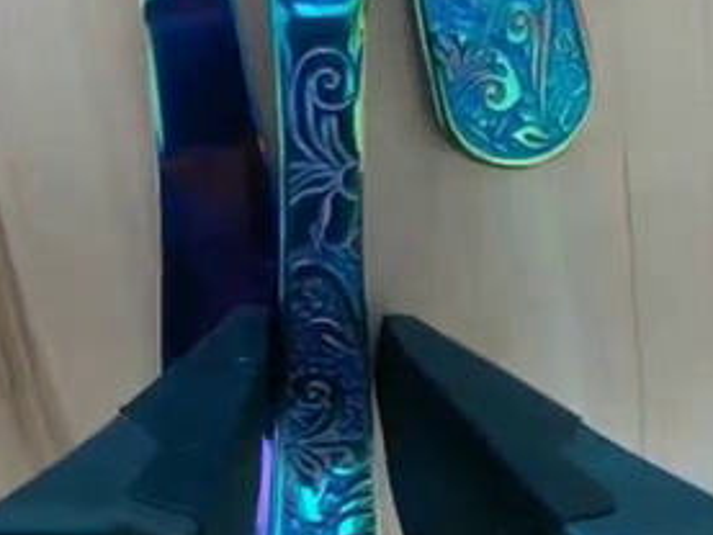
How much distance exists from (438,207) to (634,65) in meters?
0.028

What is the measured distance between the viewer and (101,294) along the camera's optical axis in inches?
3.89

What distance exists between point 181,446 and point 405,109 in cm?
5.2

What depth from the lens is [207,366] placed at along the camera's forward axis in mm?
86

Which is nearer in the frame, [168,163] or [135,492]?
[135,492]

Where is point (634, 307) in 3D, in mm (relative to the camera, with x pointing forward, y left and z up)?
(107, -33, -5)

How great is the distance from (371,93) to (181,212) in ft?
0.089

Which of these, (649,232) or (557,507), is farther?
(649,232)

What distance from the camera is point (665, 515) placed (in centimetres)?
6.3

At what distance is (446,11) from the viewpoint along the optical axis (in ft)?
0.321

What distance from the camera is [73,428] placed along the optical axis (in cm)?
10.0

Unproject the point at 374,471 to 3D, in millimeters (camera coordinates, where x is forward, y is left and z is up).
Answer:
(104, -2, -25)

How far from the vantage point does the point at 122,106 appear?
0.317 feet

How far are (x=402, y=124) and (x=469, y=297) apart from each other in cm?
2.2

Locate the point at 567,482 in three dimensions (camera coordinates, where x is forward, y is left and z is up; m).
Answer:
(0.067, -0.016, -0.016)

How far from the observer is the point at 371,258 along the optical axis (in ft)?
0.341

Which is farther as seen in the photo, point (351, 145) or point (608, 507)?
point (351, 145)

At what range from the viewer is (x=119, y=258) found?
0.099m

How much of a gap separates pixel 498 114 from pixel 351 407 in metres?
0.039

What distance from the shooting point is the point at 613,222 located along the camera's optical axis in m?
0.104
